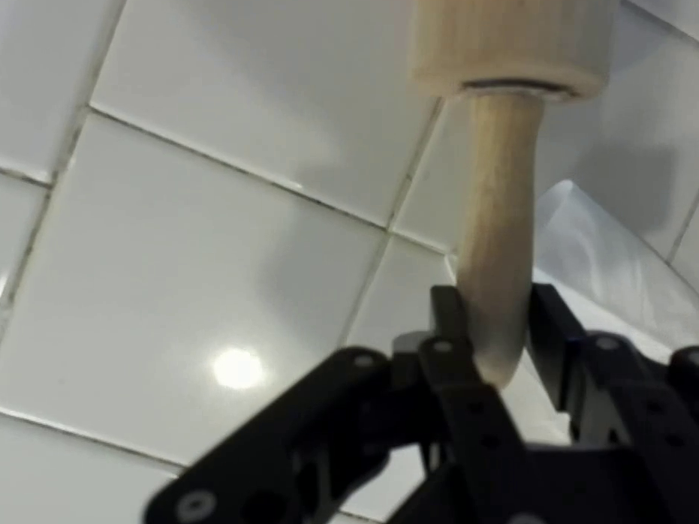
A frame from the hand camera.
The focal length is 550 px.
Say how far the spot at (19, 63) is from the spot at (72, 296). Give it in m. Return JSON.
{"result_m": 0.079}
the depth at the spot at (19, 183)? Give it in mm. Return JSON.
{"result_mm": 195}
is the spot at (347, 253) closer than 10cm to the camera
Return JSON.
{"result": false}
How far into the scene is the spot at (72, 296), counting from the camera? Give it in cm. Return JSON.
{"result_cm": 20.3}
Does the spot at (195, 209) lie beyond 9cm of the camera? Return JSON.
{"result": true}
